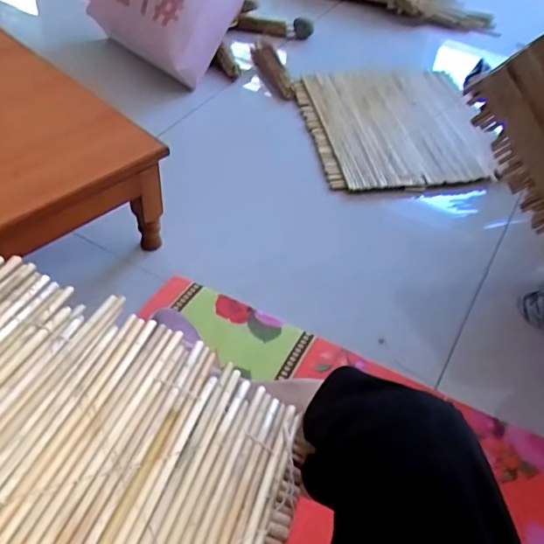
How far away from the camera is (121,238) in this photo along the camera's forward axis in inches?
41.02

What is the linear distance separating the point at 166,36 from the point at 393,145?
62.5 cm

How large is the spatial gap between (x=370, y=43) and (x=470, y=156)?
75.1 cm

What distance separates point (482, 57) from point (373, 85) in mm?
330

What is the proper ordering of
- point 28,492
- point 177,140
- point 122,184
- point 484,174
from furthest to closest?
point 177,140, point 484,174, point 122,184, point 28,492

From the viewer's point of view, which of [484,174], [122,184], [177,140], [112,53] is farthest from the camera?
[112,53]

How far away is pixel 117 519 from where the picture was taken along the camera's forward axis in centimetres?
38.5

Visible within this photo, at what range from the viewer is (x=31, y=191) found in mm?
810

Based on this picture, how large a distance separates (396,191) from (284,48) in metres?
0.74

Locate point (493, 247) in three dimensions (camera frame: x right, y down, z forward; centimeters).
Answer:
(46.7, -5.1, 115.2)

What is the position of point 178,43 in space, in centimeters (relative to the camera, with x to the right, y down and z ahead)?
(-23.2, -57.0, 136.3)

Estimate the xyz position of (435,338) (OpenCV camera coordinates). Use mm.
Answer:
(435, 176, 1457)

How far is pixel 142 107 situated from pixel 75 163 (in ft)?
2.78

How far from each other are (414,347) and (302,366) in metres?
0.70

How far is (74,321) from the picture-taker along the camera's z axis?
1.583ft

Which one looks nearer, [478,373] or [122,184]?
[122,184]

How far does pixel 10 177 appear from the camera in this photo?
0.82 metres

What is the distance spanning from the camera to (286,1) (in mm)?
1894

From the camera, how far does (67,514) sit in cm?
37.3

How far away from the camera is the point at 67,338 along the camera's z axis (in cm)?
46.7

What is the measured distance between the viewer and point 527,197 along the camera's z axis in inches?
42.60

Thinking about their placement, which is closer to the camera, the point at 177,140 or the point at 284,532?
the point at 284,532

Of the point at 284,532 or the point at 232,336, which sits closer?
the point at 284,532
